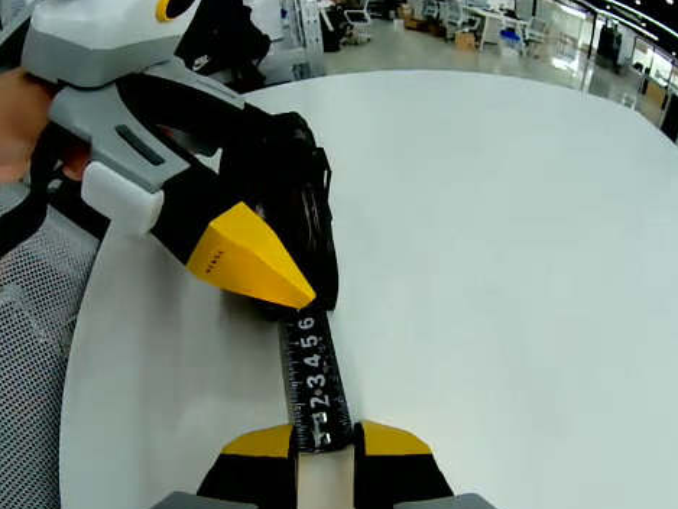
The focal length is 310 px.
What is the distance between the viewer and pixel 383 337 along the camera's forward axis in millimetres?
147

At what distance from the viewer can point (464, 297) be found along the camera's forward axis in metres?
0.155

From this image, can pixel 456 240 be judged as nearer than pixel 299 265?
No

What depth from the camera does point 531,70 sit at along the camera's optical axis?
2620 millimetres

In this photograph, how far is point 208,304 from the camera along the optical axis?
167 millimetres

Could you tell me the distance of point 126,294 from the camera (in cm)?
17.7

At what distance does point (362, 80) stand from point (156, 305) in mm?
415

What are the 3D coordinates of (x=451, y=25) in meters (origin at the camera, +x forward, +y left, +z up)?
(3.045, -1.525, 3.087)

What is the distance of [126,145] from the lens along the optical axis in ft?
0.306

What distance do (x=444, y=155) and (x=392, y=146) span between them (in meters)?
0.045

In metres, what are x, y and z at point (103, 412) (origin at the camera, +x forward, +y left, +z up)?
(0.123, 0.140, -0.092)

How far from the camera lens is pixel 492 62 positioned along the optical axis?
8.700 feet

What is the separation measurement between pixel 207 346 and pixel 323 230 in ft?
0.291

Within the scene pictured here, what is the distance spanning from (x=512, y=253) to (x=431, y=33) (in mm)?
4738

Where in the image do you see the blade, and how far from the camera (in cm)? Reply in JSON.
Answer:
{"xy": [311, 382], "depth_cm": 11.3}

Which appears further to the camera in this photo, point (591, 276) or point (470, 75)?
point (470, 75)

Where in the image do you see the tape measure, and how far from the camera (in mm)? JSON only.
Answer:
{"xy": [302, 193], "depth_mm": 139}

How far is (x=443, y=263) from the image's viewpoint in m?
0.170

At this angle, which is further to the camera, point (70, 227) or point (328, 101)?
point (328, 101)
